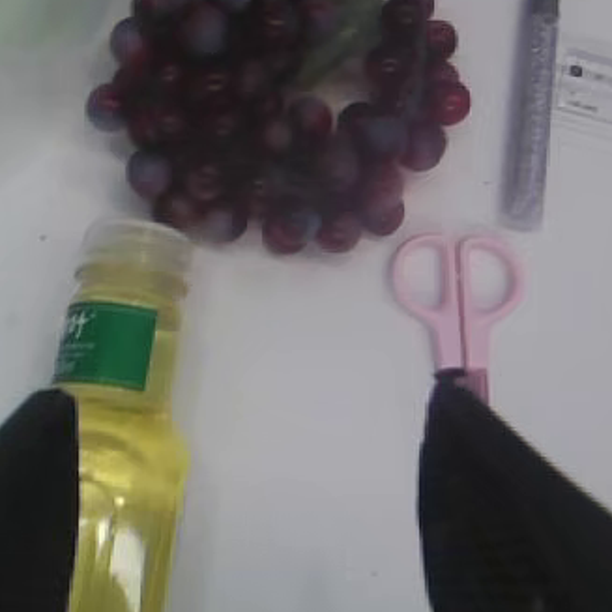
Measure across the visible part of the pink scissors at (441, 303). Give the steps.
Real size ~ 4.2 cm
Edge pixels: (394, 288), (497, 321)
Size in the image = sqrt((497 - 394)**2 + (321 - 288)**2) = 108 px
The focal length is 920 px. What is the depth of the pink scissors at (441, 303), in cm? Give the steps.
Depth = focal length * real size / size in the image = 920 * 4.2 / 108 = 35.8 cm
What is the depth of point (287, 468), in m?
0.338
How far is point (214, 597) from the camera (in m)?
0.321
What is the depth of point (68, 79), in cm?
38.4
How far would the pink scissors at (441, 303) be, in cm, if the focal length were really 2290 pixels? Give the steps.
Depth = focal length * real size / size in the image = 2290 * 4.2 / 108 = 89.1 cm
